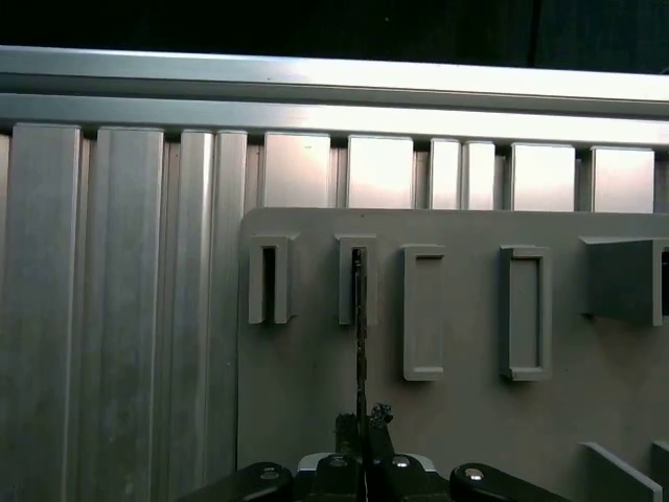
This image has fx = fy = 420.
**What's the camera's distance to pixel column 180, row 350? Answer in mm. No need to be exact.**
About 192 millimetres

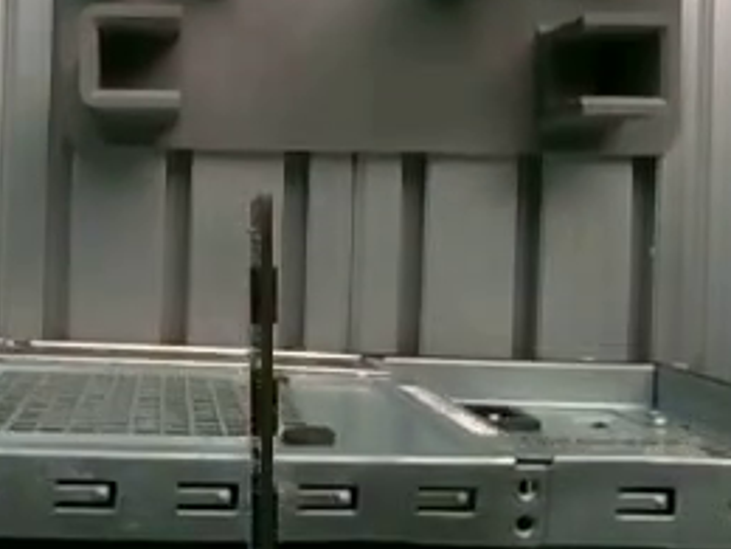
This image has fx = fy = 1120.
**What's the camera's distance to pixel column 378, row 139? Answer in mm. No need to be exact.**
About 374 millimetres

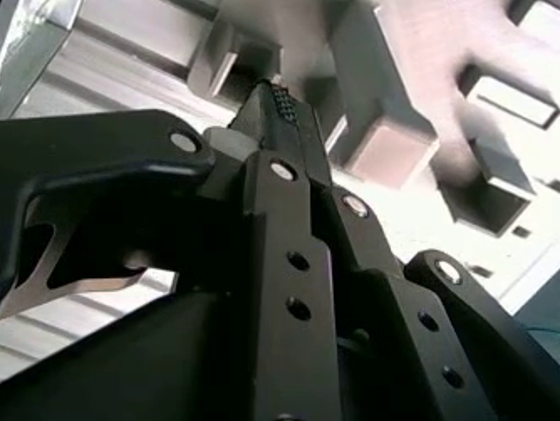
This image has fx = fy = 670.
**What's the camera's distance to pixel column 493, row 27? Answer in mm. No need to be exact.**
About 365 millimetres

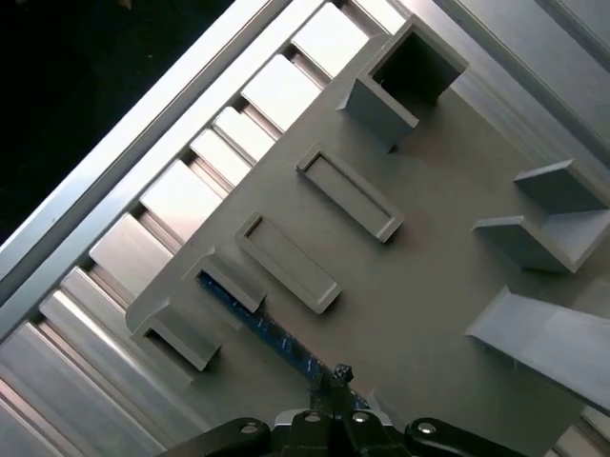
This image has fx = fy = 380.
**What's the camera's distance to pixel column 415, row 426? Answer in mm. No need to be exact.**
About 109 millimetres

